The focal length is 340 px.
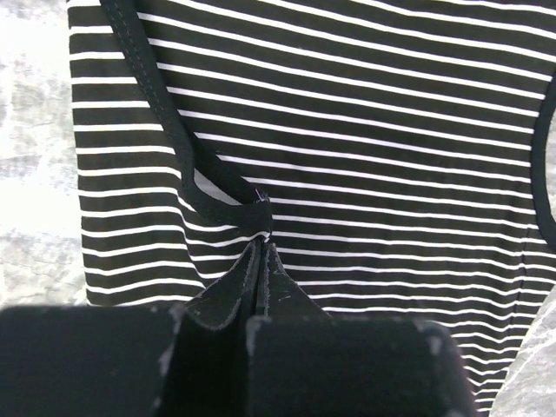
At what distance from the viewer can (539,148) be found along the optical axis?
0.206 metres

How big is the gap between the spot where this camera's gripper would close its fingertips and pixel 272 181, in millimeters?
46

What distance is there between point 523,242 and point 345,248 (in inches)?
4.97

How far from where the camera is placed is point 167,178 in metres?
0.171

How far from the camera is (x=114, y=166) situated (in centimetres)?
16.3

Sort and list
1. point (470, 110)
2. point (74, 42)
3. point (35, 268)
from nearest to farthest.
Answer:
point (74, 42)
point (35, 268)
point (470, 110)

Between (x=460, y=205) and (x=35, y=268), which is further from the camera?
(x=460, y=205)

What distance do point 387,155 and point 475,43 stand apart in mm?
76

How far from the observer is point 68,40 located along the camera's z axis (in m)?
0.145

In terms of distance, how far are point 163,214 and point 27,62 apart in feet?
0.286

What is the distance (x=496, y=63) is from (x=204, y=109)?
16.2 cm

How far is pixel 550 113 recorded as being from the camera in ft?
0.656

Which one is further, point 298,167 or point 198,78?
point 298,167

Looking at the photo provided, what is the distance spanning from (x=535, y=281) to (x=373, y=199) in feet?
0.478

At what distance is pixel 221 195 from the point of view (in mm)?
177

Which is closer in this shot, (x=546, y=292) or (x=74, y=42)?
(x=74, y=42)

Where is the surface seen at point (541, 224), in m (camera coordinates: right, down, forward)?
(0.176, 0.009, 0.223)

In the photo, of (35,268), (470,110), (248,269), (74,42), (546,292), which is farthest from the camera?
(546,292)

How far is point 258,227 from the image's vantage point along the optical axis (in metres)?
0.179

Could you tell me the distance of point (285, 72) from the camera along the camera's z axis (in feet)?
0.544

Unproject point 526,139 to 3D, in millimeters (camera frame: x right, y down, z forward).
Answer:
(152, -43, 205)

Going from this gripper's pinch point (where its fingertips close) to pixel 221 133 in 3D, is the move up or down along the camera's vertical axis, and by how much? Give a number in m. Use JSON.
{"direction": "up", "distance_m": 0.056}

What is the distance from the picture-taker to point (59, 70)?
5.80 inches

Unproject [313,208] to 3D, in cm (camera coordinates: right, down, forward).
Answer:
(2.0, -0.2, 19.0)

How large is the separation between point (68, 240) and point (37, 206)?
0.83 inches

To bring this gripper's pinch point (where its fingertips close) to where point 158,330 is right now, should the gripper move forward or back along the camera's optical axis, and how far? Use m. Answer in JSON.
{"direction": "back", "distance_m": 0.116}

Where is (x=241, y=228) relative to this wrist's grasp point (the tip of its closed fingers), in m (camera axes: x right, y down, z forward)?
(-0.013, -0.009, 0.031)
